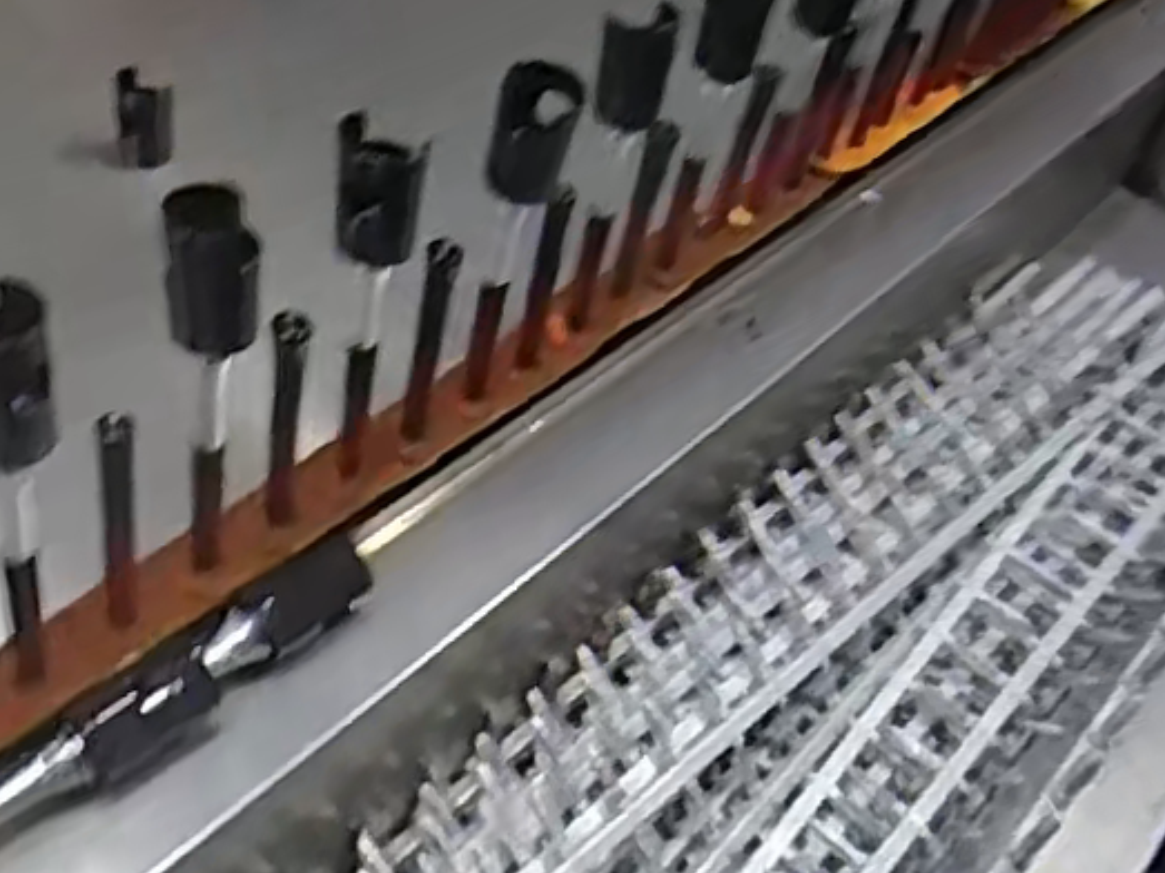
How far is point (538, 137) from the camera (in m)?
0.675
